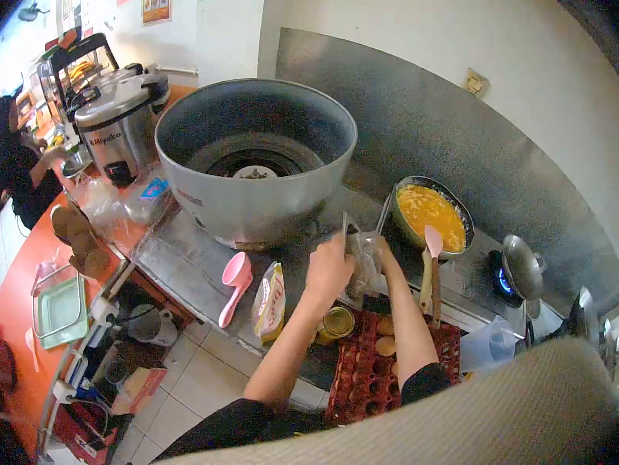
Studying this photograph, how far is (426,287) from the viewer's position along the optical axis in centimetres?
46.0

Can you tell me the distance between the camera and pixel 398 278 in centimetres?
44.2

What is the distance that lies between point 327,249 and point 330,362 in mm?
291

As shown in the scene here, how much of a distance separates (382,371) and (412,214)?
429mm

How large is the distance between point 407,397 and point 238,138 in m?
0.820

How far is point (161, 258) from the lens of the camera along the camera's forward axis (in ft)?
2.053

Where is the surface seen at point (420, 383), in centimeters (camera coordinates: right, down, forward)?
(24.4, 32.9, 40.2)

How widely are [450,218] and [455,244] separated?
4.08 inches

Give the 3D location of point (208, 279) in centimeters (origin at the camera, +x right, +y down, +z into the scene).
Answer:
(-28.5, 13.3, 62.2)

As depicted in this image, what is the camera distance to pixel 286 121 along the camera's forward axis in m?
0.650

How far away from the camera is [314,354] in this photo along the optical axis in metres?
0.513

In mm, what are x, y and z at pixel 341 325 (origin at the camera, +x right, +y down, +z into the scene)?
(72, 207, 502)

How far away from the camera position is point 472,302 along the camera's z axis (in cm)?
59.9

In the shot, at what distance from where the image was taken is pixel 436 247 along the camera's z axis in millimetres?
527

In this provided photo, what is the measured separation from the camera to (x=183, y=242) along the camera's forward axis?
26.36 inches

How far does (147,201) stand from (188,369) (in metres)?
1.106

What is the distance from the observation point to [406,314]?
1.266ft
